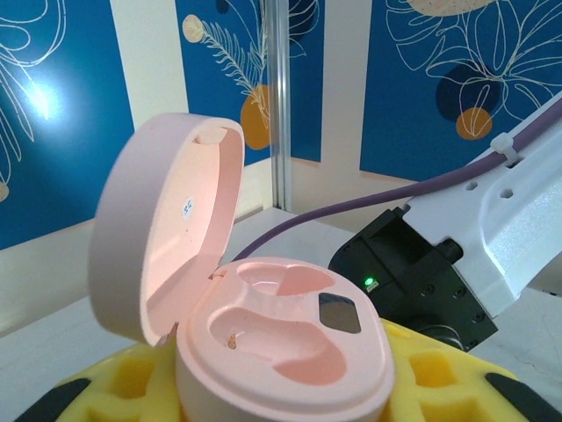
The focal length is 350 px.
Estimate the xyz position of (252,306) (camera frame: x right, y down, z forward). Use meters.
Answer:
(-0.006, 0.019, 0.069)

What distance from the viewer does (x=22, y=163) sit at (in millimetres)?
511

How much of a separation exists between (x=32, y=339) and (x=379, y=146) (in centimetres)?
73.8

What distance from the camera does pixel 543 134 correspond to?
16.8 centimetres

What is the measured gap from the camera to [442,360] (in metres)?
0.067

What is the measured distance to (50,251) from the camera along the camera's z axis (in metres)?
0.568

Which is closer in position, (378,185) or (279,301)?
(279,301)

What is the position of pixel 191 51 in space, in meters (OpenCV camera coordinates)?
(-0.180, -0.314, 0.685)

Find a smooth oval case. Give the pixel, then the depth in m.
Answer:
[290, 398], 0.050 m

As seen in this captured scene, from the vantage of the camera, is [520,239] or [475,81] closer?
[520,239]

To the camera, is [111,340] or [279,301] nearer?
[279,301]

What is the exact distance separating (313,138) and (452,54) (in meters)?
0.366

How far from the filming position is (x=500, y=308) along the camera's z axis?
0.567 ft

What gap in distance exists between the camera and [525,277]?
0.170 metres

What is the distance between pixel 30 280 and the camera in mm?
553

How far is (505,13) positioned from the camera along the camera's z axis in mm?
568

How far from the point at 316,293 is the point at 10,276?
0.630m

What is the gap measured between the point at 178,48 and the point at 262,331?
71.0cm
